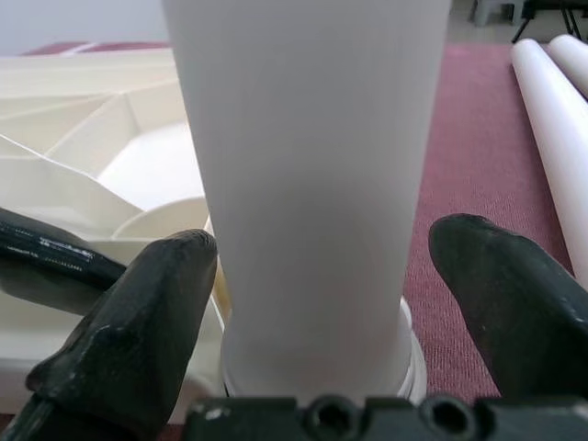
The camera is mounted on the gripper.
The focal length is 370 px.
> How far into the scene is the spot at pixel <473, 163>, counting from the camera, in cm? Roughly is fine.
24 centimetres
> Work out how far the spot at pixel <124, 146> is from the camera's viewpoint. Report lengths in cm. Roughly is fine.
28 centimetres
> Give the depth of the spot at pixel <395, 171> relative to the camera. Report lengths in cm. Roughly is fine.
6 centimetres
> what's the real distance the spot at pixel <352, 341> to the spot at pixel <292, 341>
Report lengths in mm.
13 millimetres
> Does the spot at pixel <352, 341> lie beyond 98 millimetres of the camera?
nope
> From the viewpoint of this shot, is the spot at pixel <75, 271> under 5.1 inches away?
yep
